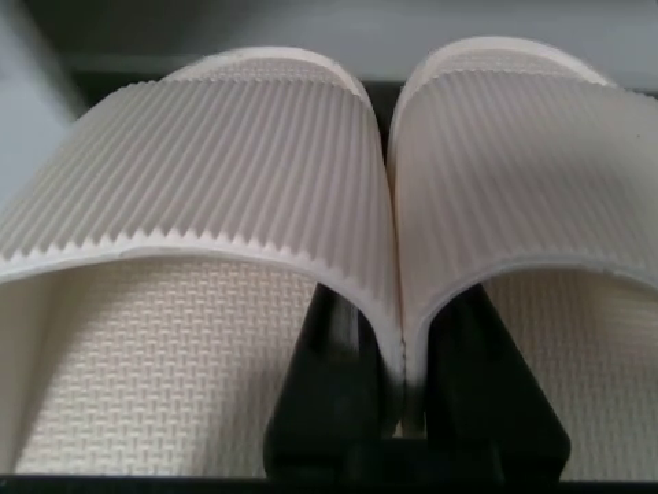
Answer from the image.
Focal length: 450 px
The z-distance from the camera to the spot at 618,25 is 234 millimeters.
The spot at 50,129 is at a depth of 182 millimeters.
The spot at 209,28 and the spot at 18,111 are 102 millimeters apart.
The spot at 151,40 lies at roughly 231 millimeters from the camera.
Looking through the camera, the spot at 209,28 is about 233 millimeters away.
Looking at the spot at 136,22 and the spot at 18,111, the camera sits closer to the spot at 18,111.
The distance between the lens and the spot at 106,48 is 235 millimeters.
